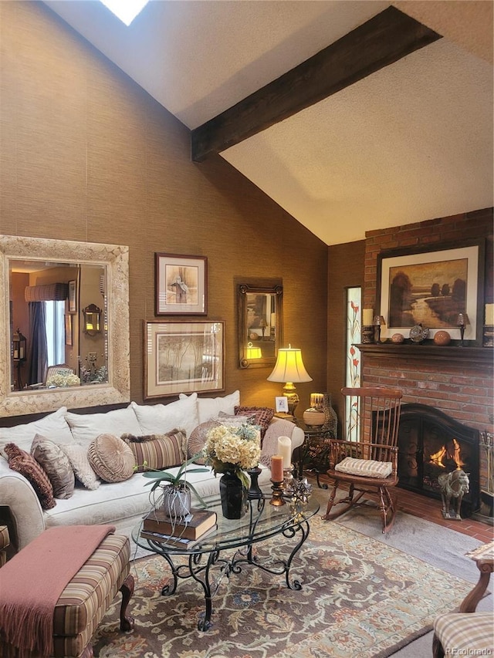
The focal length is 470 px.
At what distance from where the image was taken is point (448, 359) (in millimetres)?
4039

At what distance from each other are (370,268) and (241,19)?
2.59 m

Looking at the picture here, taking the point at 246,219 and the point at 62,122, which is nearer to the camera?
the point at 62,122

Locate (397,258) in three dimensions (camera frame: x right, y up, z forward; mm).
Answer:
(1454, 688, 4535)

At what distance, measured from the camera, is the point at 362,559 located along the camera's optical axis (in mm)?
3127

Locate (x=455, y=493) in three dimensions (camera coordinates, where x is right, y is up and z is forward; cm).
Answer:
(167, -131, 374)

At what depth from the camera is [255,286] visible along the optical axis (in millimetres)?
4926

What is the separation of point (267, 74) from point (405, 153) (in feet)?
4.06

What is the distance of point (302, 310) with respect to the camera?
5.33m

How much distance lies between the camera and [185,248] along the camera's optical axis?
14.6 ft

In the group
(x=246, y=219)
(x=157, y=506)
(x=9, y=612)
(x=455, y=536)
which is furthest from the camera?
(x=246, y=219)

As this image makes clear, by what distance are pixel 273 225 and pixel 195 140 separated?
1.21m

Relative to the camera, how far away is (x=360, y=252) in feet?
16.8

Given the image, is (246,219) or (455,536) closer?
(455,536)

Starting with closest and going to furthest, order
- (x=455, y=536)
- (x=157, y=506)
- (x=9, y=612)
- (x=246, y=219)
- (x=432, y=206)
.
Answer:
1. (x=9, y=612)
2. (x=157, y=506)
3. (x=455, y=536)
4. (x=432, y=206)
5. (x=246, y=219)

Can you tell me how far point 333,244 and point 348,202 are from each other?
89 cm

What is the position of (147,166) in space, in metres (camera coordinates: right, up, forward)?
(-0.89, 1.45, 4.18)

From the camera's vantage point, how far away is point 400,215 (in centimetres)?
440

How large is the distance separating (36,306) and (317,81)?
2620 mm

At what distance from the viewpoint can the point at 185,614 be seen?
2.55m

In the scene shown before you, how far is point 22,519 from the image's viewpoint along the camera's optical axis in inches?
106

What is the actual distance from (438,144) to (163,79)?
2278mm

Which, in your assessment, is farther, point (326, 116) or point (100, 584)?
point (326, 116)
